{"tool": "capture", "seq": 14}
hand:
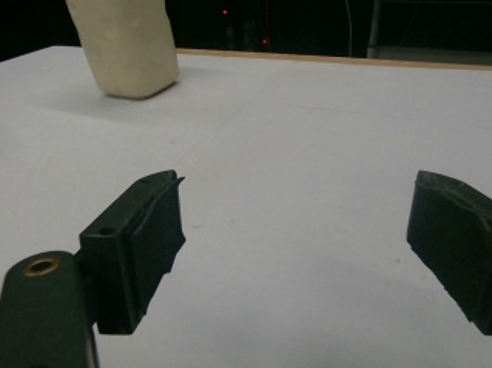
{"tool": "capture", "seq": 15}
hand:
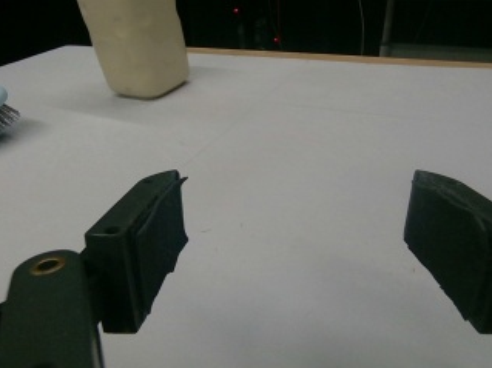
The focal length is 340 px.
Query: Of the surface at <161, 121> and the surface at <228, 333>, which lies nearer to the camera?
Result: The surface at <228, 333>.
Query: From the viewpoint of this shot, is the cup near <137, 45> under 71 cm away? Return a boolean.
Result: True
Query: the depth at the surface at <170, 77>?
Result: 39 cm.
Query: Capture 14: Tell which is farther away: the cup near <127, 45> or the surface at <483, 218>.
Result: The cup near <127, 45>.
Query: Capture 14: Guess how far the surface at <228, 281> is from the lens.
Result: 17 cm.
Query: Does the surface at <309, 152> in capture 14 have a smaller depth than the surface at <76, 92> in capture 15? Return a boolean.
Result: True
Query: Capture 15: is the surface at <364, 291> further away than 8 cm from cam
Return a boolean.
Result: True
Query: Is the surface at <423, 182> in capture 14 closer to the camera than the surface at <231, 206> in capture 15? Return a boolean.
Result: True
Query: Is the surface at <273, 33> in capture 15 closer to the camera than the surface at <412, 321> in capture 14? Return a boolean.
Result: False
